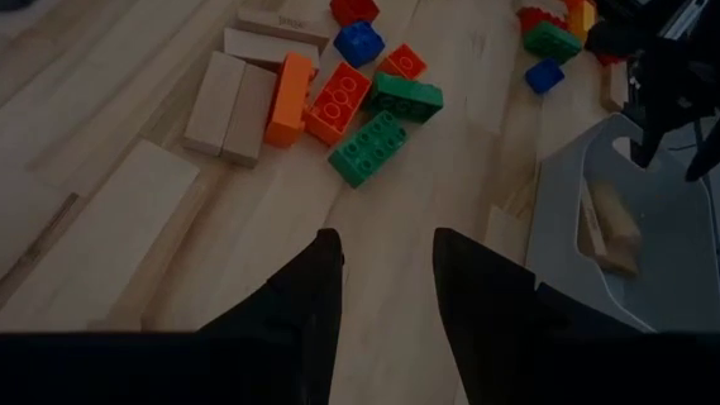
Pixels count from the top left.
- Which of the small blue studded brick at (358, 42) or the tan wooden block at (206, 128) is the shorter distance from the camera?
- The tan wooden block
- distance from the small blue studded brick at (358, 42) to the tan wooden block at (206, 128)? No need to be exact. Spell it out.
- Sixteen centimetres
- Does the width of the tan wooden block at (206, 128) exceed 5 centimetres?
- Nope
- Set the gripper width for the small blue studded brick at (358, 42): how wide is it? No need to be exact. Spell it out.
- Four centimetres
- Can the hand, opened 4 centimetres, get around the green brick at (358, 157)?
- Yep
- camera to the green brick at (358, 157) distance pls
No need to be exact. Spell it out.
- Thirty-one centimetres
